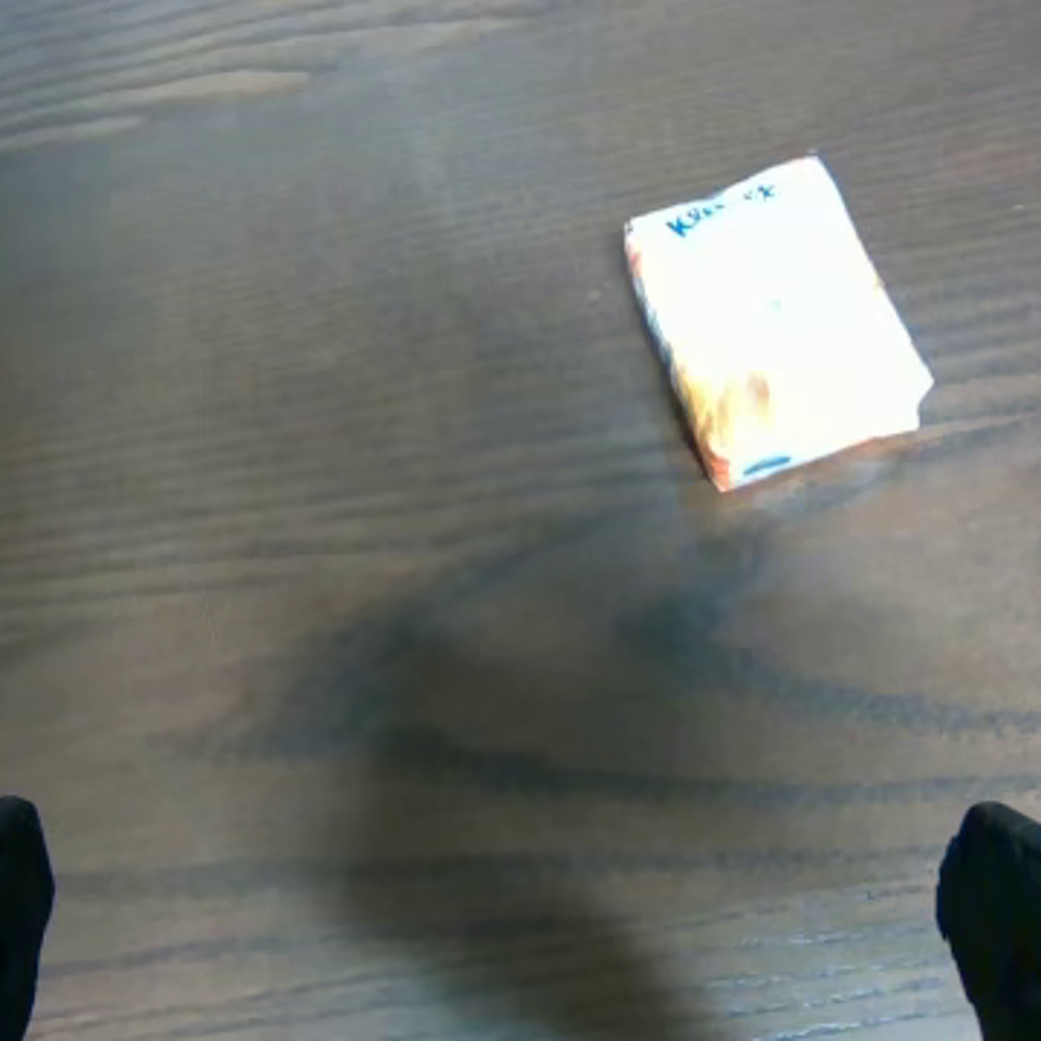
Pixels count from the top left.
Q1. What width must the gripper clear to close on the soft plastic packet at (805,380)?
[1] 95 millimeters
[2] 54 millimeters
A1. [2] 54 millimeters

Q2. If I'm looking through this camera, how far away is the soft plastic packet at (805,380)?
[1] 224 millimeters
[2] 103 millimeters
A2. [1] 224 millimeters

